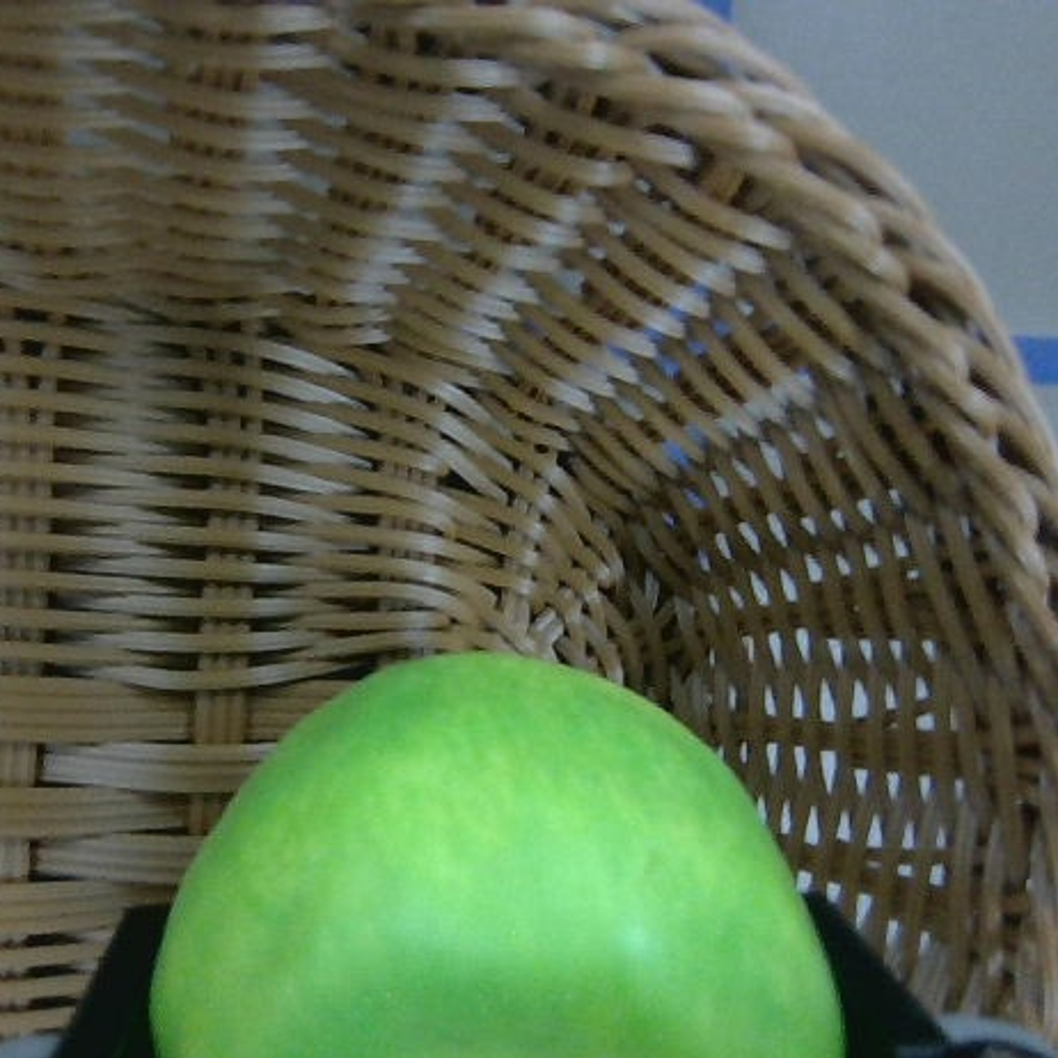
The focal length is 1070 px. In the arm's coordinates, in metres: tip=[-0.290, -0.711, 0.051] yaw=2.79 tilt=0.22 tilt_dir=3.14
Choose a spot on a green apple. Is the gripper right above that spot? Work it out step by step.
Green apple: at (491, 894)
Spot straight below the gripper: (417, 859)
Error right in the image ≈ -0.010 m, after correcting for the viewing angle (in raw pixels, the point is right of the landing spot)
Error up in the image ≈ 0.023 m, after correcting for the viewing angle (in raw pixels, the point is below the landing spot)
Image right, in the arm's axes = (cos(yaw), sin(yaw)) = (cos(2.79), sin(2.79)) = (-0.939, 0.344)
Image up, in the arm's axes = (-sin(yaw), cos(yaw)) = (-0.344, -0.939)
Move = error right × image right + error up × image up = -0.010 × (-0.939, 0.344) + 0.023 × (-0.344, -0.939) = (0.001, -0.025) m
Goal = tip + move = (-0.290, -0.711) + (0.001, -0.025) = (-0.289, -0.736) m
Distance to move = √(0.001² + (-0.025)²) = 0.025 m
Lined up (within 0.02 m)? 0.025 ≥ 0.02, so no
